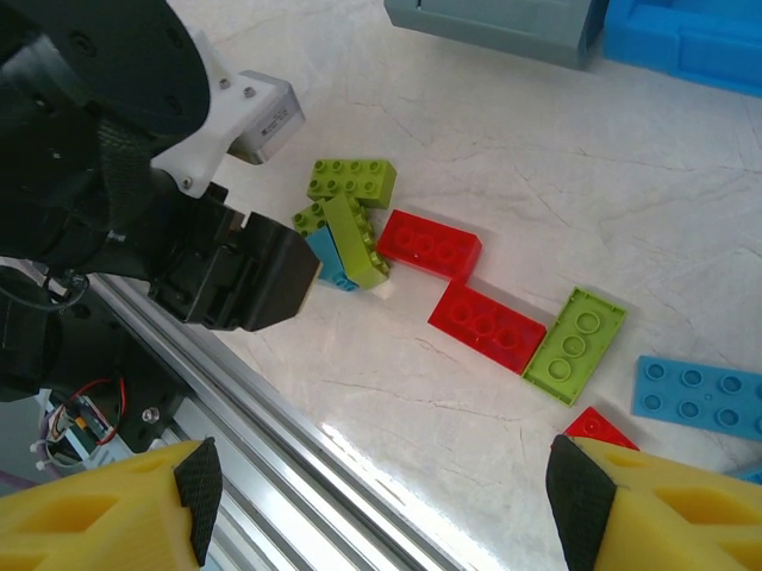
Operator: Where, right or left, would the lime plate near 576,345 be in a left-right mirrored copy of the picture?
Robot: left
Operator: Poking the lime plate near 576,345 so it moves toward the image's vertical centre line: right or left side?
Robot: right
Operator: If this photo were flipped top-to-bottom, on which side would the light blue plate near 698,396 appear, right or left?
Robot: right
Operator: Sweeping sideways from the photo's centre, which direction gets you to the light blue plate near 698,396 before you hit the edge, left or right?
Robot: right
